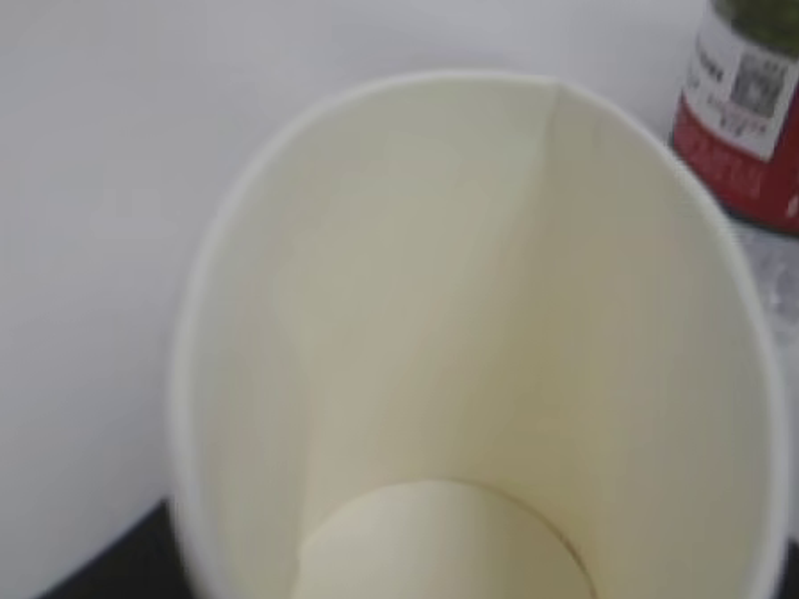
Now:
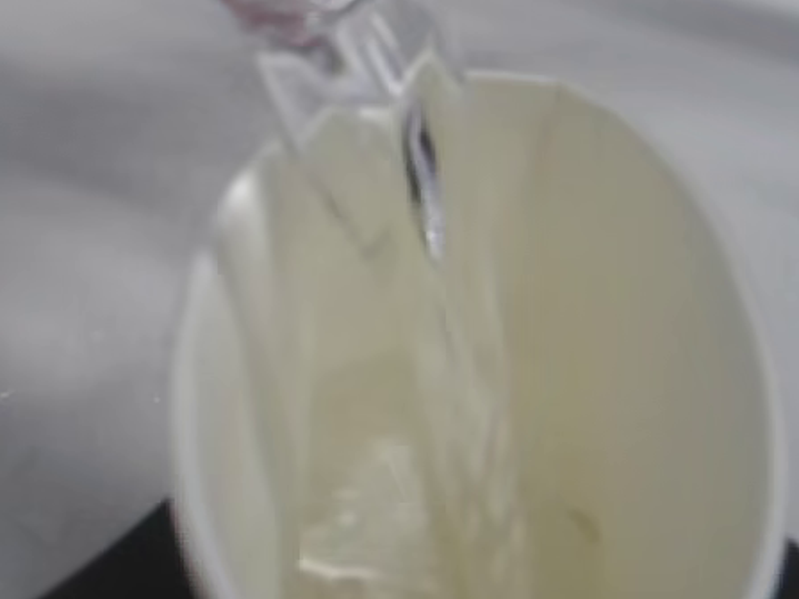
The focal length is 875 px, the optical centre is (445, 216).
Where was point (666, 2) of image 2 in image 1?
out of view
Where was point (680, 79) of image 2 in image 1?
out of view
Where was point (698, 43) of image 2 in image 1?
out of view
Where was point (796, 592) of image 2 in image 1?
on the gripper
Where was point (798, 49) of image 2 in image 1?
out of view
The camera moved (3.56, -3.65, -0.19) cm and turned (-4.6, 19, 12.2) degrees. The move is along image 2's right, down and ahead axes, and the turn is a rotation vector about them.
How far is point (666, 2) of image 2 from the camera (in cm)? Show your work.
Same point in image 1: out of view, so can't triangulate
Depth: about 41.7 cm
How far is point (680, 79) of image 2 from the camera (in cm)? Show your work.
Same point in image 1: out of view, so can't triangulate
Depth: about 36.5 cm
